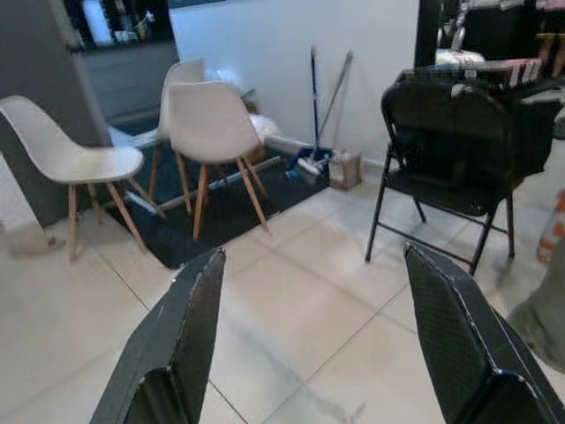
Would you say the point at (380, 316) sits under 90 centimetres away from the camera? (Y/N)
N
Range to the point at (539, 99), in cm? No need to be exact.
approx. 96 centimetres
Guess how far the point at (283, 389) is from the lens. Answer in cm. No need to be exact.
approx. 94 centimetres
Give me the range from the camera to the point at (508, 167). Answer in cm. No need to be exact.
approx. 95 centimetres
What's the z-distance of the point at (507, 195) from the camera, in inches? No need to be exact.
approx. 41 inches
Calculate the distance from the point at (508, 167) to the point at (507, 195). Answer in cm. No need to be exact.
approx. 12 centimetres
